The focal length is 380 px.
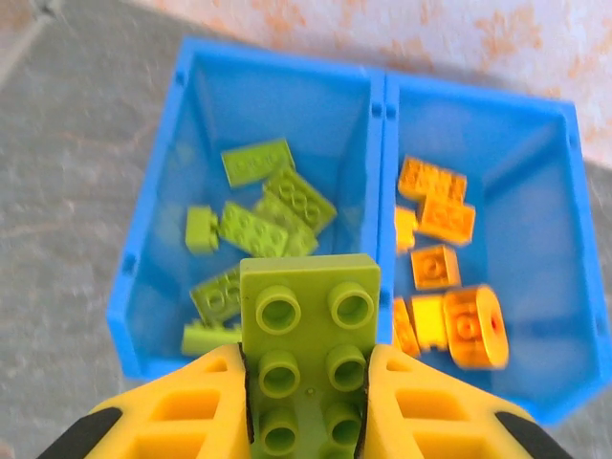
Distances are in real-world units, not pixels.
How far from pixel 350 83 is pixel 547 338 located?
23.7cm

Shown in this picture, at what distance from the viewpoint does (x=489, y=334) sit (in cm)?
29.6

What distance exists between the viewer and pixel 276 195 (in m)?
0.341

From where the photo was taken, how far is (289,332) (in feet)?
0.270

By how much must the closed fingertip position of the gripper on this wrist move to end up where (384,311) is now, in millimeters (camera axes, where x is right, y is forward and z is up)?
(49, 130, -13)

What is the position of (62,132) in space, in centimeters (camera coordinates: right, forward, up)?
(-23.1, 36.1, 9.5)

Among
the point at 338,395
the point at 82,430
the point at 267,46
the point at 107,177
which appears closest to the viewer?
the point at 82,430

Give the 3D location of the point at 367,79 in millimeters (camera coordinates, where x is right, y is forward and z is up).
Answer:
(49, 277, 111)

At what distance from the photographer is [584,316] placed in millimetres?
245

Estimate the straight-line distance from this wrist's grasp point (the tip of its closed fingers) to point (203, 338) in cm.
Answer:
20.6

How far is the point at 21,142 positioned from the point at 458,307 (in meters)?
0.425

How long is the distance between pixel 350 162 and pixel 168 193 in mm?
153

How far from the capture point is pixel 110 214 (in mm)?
340

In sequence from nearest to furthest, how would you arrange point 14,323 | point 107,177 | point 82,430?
point 82,430
point 14,323
point 107,177

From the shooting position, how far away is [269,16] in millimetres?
397

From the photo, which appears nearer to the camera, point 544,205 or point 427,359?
point 544,205

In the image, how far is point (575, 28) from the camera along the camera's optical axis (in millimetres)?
307

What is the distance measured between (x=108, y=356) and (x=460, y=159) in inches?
14.02

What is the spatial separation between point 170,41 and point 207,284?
0.280 m

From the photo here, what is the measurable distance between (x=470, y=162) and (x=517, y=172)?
41 millimetres

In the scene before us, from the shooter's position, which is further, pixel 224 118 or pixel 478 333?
pixel 224 118

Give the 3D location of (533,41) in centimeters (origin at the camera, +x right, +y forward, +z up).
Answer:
(20.4, 32.7, 16.6)

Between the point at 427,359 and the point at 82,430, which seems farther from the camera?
the point at 427,359

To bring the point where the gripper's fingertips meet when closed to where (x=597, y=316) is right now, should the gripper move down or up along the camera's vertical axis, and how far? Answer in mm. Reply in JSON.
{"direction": "down", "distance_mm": 21}

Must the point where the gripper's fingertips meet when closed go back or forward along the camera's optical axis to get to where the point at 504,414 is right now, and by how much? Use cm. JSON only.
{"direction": "back", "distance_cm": 3.2}

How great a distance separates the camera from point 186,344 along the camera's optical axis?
27.8cm

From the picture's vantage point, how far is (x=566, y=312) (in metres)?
0.260
